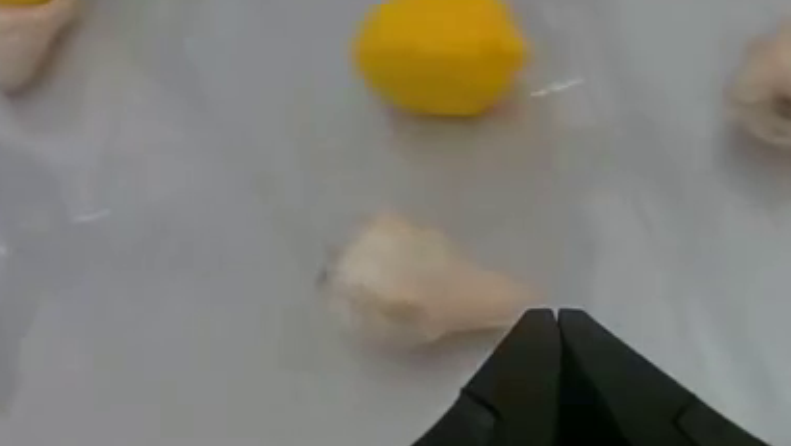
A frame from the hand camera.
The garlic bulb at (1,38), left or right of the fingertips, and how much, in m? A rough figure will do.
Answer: left 0.24m
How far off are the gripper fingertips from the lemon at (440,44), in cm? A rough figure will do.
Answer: approx. 16cm
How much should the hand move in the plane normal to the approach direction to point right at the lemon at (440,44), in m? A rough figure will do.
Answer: left 0.03m, up 0.03m
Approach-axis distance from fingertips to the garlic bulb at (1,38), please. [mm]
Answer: approx. 225mm
